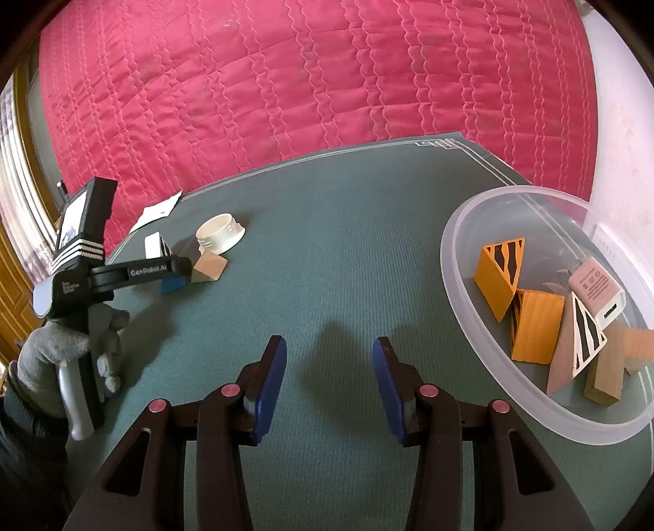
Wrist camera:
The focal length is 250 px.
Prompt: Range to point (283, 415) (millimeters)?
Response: 127 mm

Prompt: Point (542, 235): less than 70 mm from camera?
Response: no

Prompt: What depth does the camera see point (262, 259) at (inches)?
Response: 10 in

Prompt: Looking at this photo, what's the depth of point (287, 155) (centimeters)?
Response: 48 cm

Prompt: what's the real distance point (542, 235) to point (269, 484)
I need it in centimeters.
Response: 29 cm

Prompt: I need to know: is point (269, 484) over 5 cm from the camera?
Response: yes

